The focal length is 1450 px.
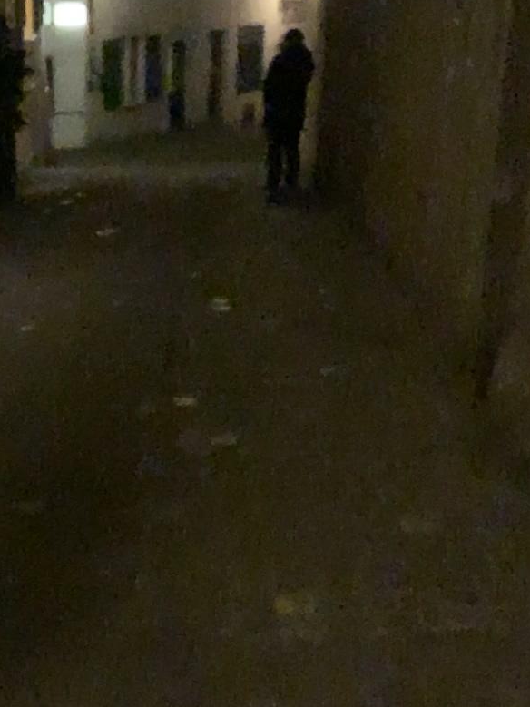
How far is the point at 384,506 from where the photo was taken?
4277mm

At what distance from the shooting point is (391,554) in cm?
390

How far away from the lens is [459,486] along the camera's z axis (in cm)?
445

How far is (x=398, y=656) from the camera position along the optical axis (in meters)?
3.28

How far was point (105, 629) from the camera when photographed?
133 inches
